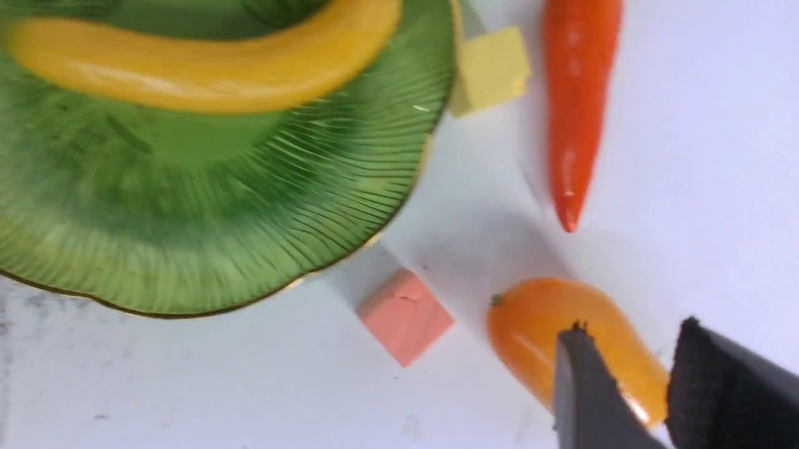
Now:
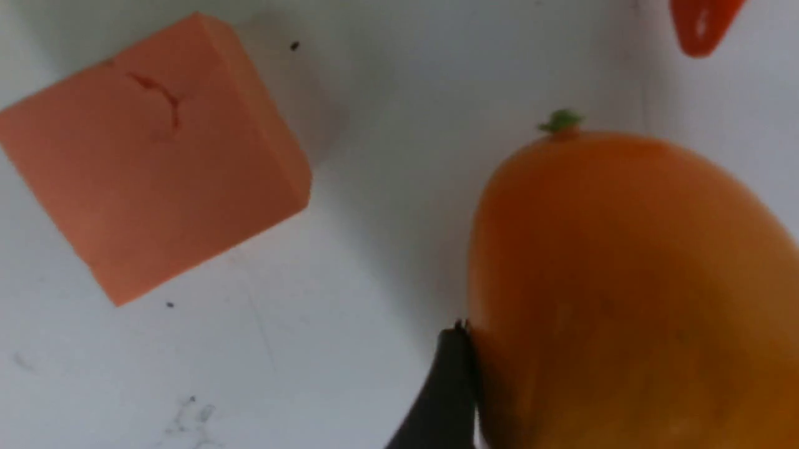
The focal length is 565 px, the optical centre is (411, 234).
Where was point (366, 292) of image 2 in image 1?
[487, 353]
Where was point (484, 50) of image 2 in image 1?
[504, 246]
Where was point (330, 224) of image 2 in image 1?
[466, 329]
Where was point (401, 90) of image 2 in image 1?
[478, 269]
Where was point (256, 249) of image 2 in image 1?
[440, 347]
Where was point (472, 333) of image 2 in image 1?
on the gripper
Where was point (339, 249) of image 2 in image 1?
[471, 338]
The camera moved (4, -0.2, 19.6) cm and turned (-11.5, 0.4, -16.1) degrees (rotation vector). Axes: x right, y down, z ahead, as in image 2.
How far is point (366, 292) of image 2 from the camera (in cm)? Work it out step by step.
In image 1: (487, 353)
Lens distortion: small
With the camera's turn undone = (487, 353) rotated by (11.5, -0.4, 16.1) degrees = (462, 255)
Shift in x = 462 - 366 = 96 px
Pixels from centre = 462 - 411 = 51 px
Depth = (focal length · move right - pixels from centre · move ahead) / shift = (565 · 4 - 51 · 19.6) / 96 = (2260 - 999.6) / 96 = 1260.4 / 96 = 13.1 cm
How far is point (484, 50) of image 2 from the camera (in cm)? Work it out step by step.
In image 1: (504, 246)
Lens distortion: small
With the camera's turn undone = (504, 246) rotated by (11.5, -0.4, 16.1) degrees = (510, 158)
Shift in y = 158 - 50 = 108 px
Pixels from centre = 158 - 234 = -76 px
Depth = (focal length · move down - pixels from centre · move ahead) / shift = (565 · (-0.2) - (-76) · 19.6) / 108 = (-113 - (-1489.6)) / 108 = 1376.6 / 108 = 12.7 cm
